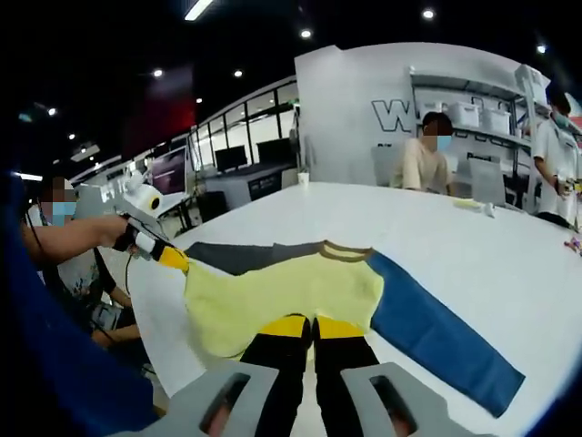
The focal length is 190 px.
Q1. Need to know the nearer one: pixel column 398, row 113 or pixel column 396, row 275.
A1. pixel column 396, row 275

Q2. What's the z-distance of pixel column 370, row 259 from the camera, in m?
A2. 0.422 m

Q3. what is distance of pixel column 315, row 238 to the camera
(in m)
A3. 0.564 m

